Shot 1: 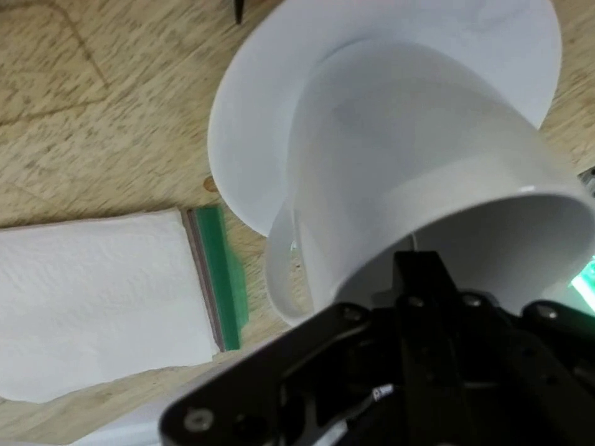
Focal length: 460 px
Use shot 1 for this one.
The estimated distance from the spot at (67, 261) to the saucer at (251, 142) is 12.0 cm.
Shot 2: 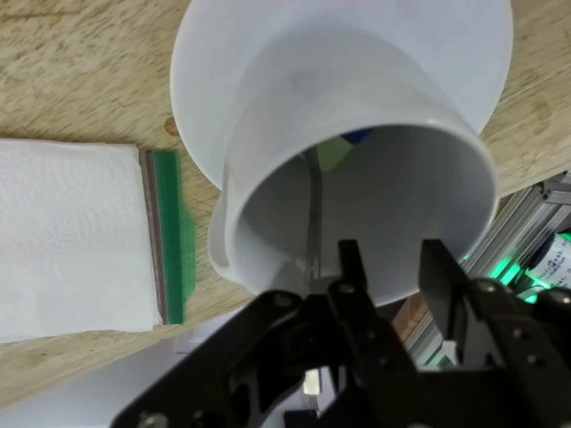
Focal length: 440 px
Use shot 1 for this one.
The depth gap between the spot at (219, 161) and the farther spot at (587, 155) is 8.1 cm.
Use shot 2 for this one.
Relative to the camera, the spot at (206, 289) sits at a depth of 34.3 cm.
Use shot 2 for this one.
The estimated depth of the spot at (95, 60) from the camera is 20.6 cm.
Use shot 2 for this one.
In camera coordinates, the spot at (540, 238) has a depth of 40.8 cm.
